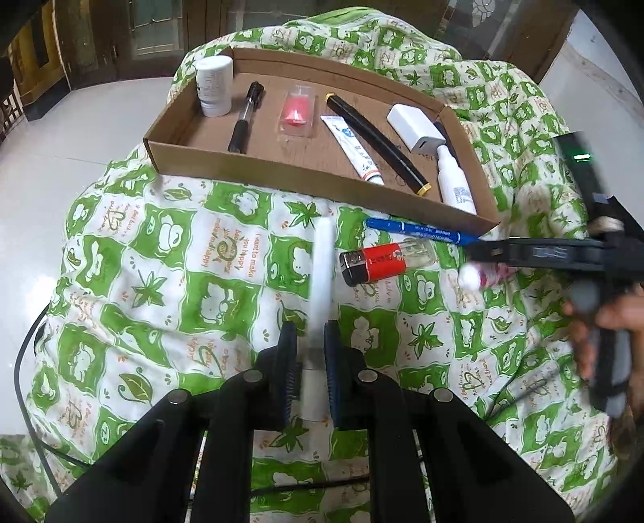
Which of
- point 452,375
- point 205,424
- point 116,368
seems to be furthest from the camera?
point 452,375

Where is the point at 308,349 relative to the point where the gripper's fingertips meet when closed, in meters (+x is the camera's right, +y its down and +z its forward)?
(-0.001, 0.007, -0.011)

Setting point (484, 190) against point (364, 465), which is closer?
point (364, 465)

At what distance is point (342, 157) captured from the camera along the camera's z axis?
196mm

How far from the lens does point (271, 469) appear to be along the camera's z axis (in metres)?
0.10

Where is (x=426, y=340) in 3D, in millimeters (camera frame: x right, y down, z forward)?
(80, 52, 151)

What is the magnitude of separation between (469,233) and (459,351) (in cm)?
11.1

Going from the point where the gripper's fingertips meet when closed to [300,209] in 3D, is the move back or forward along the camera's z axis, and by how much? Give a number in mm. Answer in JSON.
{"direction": "forward", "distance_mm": 38}

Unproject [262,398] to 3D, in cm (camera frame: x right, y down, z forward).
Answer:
(-1.6, 4.4, 7.2)

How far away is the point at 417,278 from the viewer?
17.2 cm

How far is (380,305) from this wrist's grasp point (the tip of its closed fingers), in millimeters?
53

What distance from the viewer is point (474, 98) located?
0.23 m

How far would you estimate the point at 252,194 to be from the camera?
166mm

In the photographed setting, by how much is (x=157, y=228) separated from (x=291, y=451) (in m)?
0.15

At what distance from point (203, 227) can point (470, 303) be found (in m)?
0.21

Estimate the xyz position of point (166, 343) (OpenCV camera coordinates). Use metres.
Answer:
(-0.073, 0.040, 0.106)

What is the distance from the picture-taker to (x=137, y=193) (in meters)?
0.14

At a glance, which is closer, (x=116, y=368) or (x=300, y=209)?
(x=116, y=368)

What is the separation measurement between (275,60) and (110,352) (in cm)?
33.0

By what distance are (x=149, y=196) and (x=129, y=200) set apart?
0.02 m

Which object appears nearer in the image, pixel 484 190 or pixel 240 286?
pixel 240 286

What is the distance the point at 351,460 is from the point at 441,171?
0.25 m

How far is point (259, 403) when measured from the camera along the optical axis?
0.07 m

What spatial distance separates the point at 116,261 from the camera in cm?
11.6

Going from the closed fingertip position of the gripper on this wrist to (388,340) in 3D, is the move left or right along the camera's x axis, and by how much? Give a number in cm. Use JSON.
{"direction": "right", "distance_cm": 5.0}

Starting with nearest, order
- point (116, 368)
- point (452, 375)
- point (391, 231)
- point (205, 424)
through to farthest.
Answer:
point (205, 424), point (116, 368), point (452, 375), point (391, 231)

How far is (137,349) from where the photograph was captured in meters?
0.10
